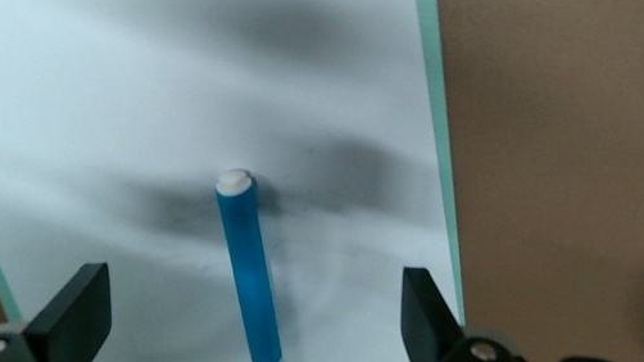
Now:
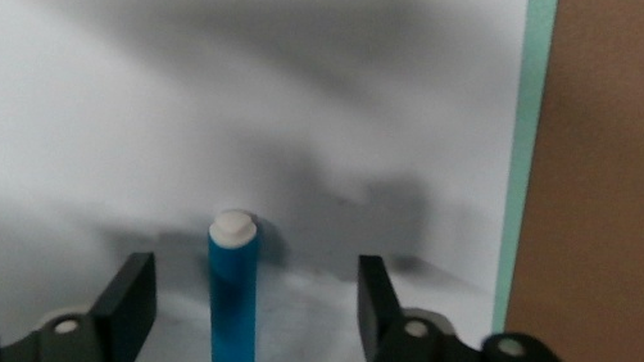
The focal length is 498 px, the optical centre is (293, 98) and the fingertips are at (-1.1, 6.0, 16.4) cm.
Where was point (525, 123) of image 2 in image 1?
[436, 90]
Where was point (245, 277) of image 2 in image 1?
[251, 230]
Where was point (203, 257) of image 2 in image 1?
[216, 210]
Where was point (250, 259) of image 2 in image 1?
[252, 209]
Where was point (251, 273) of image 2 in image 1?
[255, 222]
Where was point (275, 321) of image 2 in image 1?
[280, 254]
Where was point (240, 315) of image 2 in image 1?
[252, 259]
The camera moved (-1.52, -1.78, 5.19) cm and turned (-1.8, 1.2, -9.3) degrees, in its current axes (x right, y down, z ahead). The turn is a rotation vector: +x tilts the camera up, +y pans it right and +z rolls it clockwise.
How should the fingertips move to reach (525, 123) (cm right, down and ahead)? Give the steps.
In image 1: (436, 90)
Lens distortion: small
With the camera's turn undone = (436, 90) rotated by (1.8, -1.2, 9.3) degrees = (426, 97)
Disparity in x = 426 − 525 = -99 px
Pixels from centre = 426 − 293 = 133 px
Depth = (focal length × move right − pixels from centre × move ahead) / disparity = (498 × (-1.52) − 133 × 5.19) / (-99) = (-756.96 − 690.27) / (-99) = -1447.23 / (-99) = 14.6 cm
Right of the camera = (x − centre x) × depth / focal length = (525 − 293) × 14.6 / 498 = 6.8 cm
Down from the camera = (y − centre y) × depth / focal length = (123 − 98) × 14.6 / 498 = 0.7 cm
From the fingertips = (right, down, depth) − fingertips = (6.8, 0.7, 14.6) − (-1.1, 6.0, 16.4) = (7.9, -5.3, -1.8) cm
If I closed now, would that point be between the fingertips? no
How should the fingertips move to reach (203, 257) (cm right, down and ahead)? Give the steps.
In image 1: (216, 210)
Lens distortion: small
With the camera's turn undone = (216, 210) rotated by (1.8, -1.2, 9.3) degrees = (190, 179)
Disparity in y = 179 − 257 = -78 px
Pixels from centre = 179 − 98 = 81 px
Depth = (focal length × move down − pixels from centre × move ahead) / disparity = (498 × (-1.78) − 81 × 5.19) / (-78) = (-886.44 − 420.39) / (-78) = -1306.83 / (-78) = 16.8 cm
Right of the camera = (x − centre x) × depth / focal length = (203 − 293) × 16.8 / 498 = -3.0 cm
Down from the camera = (y − centre y) × depth / focal length = (257 − 98) × 16.8 / 498 = 5.4 cm
From the fingertips = (right, down, depth) − fingertips = (-3.0, 5.4, 16.8) − (-1.1, 6.0, 16.4) = (-1.9, -0.6, 0.4) cm
If I closed now, would that point be between the fingertips? maybe
